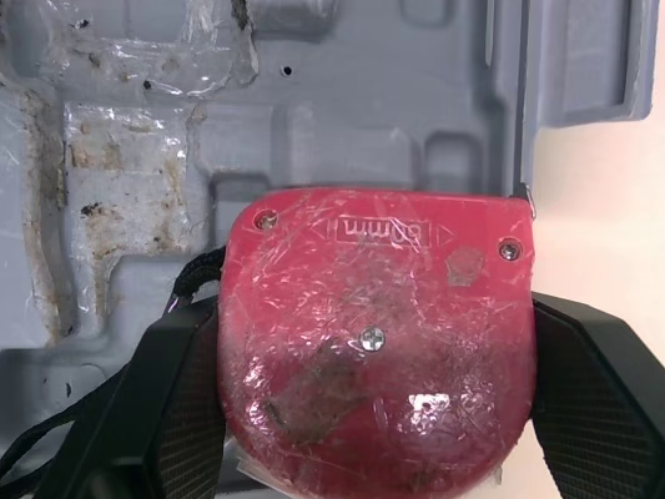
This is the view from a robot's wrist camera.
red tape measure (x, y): (377, 341)
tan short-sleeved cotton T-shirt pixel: can't see any tan short-sleeved cotton T-shirt
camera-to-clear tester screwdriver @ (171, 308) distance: no clear tester screwdriver visible
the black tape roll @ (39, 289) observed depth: can't see any black tape roll
